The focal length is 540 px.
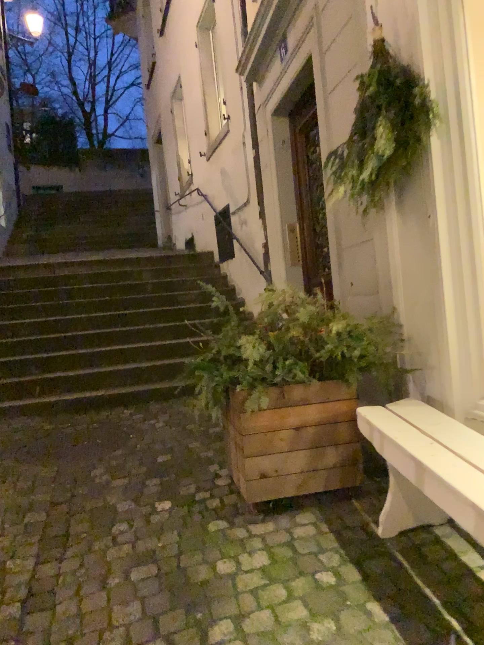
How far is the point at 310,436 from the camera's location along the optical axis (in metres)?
2.29

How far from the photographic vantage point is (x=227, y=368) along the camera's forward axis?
243 centimetres

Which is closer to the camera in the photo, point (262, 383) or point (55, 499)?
point (262, 383)

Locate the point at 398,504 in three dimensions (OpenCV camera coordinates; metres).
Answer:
(0.61, 0.73, 2.09)

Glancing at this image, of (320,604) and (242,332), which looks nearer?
(320,604)

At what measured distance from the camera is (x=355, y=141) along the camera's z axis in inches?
82.8

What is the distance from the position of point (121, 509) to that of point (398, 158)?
1.99m

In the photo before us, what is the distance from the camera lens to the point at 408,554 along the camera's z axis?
1.90 m

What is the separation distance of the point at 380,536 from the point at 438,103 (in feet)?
5.40

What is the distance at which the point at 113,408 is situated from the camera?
174 inches

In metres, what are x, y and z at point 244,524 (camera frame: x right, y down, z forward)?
(0.02, 0.88, 2.26)

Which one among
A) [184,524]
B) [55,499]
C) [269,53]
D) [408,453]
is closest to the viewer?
[408,453]

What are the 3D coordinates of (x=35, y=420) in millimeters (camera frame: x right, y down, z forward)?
(-1580, 810, 4125)

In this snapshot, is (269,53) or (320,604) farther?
(269,53)

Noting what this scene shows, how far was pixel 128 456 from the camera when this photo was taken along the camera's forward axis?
128 inches

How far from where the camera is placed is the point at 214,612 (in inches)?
68.5

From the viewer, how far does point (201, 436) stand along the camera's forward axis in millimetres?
3498

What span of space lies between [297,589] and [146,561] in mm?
626

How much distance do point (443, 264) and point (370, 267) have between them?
0.65 m

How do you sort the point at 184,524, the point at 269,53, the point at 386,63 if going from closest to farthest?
the point at 386,63
the point at 184,524
the point at 269,53

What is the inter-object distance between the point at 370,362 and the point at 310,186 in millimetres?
1892

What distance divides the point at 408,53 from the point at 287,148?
211 cm

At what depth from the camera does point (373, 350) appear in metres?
2.29
